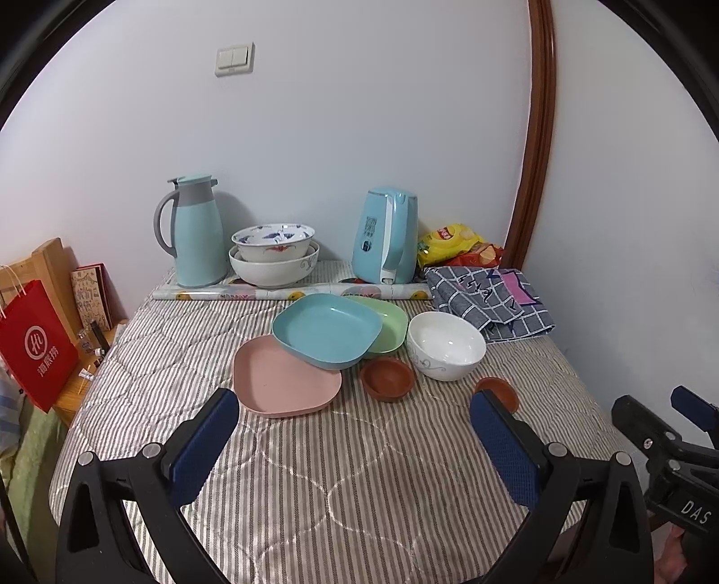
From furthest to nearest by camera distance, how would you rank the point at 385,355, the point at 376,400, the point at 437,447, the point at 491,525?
the point at 385,355 > the point at 376,400 > the point at 437,447 > the point at 491,525

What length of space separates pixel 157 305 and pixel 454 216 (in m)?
0.77

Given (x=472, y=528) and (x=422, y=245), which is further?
(x=422, y=245)

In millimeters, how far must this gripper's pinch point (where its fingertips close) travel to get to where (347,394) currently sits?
246

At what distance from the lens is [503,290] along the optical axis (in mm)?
538

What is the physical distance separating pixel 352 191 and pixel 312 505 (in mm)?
629

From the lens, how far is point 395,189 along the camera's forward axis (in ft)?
1.76

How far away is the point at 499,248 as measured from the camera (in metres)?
0.61

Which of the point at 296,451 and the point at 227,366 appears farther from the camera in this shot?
the point at 227,366

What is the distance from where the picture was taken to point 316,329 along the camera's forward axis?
41.4 centimetres

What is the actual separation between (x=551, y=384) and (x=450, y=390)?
0.22m

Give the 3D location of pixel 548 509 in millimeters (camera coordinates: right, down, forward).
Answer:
(49, 50, 43)

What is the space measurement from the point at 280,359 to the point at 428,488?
0.27m

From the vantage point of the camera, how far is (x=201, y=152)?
498mm

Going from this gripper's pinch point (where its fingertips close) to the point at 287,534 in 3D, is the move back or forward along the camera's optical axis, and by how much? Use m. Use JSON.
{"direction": "forward", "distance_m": 0.071}

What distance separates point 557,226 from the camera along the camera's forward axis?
1.885ft

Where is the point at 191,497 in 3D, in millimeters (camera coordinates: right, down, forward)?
(-52, 58, 61)

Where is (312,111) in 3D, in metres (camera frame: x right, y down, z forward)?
(-0.098, -0.455, 0.497)

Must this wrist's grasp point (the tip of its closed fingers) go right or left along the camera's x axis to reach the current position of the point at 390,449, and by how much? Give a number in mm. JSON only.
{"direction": "right", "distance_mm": 41}

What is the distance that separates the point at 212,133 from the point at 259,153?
0.13 m

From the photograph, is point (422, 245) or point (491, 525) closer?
point (491, 525)

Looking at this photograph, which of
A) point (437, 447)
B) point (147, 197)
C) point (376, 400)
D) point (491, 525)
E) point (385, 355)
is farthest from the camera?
point (147, 197)

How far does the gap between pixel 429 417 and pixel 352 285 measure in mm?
311

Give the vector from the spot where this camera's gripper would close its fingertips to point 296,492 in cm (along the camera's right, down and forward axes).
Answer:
(-6.2, 15.5, 11.3)

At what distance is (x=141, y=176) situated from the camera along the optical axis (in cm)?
48.3

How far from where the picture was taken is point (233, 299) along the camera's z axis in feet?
1.69

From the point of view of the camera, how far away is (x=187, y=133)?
461mm
